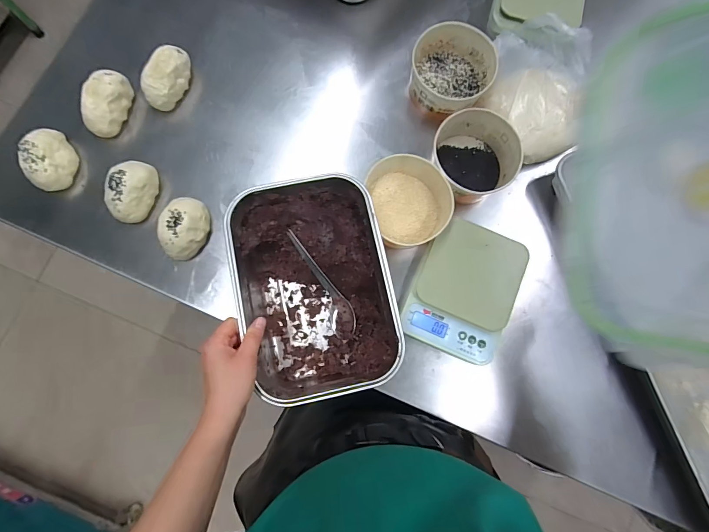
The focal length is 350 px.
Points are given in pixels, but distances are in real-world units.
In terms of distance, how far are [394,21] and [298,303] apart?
0.539 meters

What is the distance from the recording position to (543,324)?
19.88 inches

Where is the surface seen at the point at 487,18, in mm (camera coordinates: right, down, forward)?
(245, -455, 637)

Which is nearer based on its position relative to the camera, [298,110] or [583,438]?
[583,438]

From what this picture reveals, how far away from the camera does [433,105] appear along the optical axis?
0.561m

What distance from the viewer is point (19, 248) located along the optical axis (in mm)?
1616

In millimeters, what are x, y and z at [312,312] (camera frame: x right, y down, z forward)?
(-63, 70, 523)

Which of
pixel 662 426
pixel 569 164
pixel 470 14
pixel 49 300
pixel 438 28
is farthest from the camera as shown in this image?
pixel 49 300

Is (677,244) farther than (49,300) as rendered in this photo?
No

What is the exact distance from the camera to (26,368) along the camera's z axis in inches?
64.37

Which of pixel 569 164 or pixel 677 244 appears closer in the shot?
pixel 677 244

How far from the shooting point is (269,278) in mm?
526

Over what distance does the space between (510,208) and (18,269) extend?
2114 millimetres

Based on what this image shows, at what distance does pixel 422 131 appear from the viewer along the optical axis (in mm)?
610

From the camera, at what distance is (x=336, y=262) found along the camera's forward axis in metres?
0.527

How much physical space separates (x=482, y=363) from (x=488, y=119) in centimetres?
37.2

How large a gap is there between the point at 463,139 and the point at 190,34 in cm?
49.2

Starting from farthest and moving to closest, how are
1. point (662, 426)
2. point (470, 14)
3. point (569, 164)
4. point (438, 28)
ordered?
1. point (569, 164)
2. point (470, 14)
3. point (438, 28)
4. point (662, 426)

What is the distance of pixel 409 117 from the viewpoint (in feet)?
2.017

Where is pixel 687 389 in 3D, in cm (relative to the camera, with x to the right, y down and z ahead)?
(46.5, 17.3, 48.4)

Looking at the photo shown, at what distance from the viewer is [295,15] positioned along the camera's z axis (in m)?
0.619

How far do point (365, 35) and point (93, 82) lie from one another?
1.465ft

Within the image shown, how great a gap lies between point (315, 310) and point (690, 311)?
614 mm
